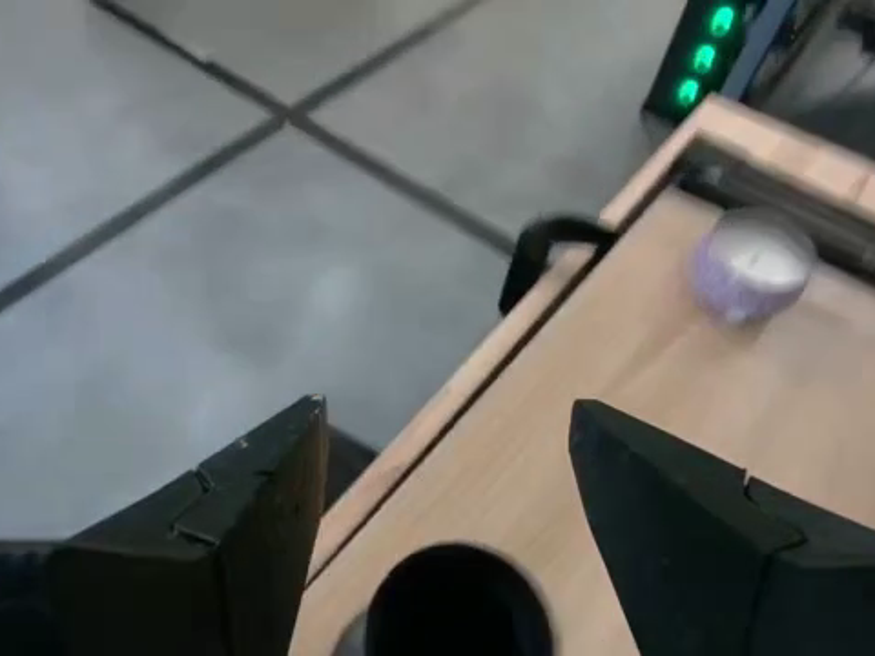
Compute the x-y correction (tool frame, no approach) needed to point the gripper at the black round-cupped candle stick holder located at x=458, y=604. [centimeters]
1.4 centimetres right; 13.2 centimetres down
How much reach is still needed along the approach axis to get level with the black round-cupped candle stick holder? [centimeters]
~9.3 centimetres
